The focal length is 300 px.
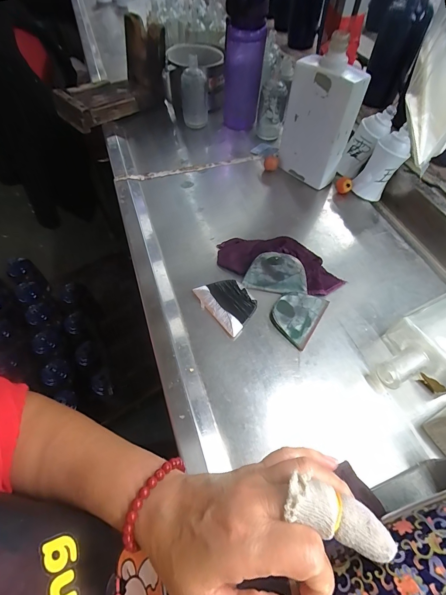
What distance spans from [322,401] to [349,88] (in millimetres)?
417

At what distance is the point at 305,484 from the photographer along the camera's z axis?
0.177 metres

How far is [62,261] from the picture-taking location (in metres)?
1.447

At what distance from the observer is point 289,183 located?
569 mm

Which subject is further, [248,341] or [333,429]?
[248,341]

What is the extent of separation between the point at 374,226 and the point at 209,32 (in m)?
0.713

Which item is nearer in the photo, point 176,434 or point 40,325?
point 176,434

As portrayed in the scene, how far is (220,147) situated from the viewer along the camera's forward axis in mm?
650

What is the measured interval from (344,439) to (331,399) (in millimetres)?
41

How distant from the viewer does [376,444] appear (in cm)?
31.6

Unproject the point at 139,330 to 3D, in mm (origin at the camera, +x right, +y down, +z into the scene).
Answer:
(-287, 112, 1034)

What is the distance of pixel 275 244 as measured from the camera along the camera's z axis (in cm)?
43.9

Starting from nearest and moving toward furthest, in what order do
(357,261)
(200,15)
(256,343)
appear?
(256,343), (357,261), (200,15)

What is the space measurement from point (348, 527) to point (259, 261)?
30.7cm

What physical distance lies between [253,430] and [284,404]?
0.045 meters

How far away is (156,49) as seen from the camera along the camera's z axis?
0.630 m

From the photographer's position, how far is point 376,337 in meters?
0.384

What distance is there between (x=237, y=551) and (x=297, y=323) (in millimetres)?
260

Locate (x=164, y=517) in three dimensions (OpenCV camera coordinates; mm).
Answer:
(-38, 143, 195)

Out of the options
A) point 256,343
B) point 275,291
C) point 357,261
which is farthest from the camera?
point 357,261

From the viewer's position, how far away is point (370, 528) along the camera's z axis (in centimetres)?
16.8

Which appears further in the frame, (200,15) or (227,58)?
(200,15)

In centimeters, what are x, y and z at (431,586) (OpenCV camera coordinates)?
(10.9, 15.2, 15.8)
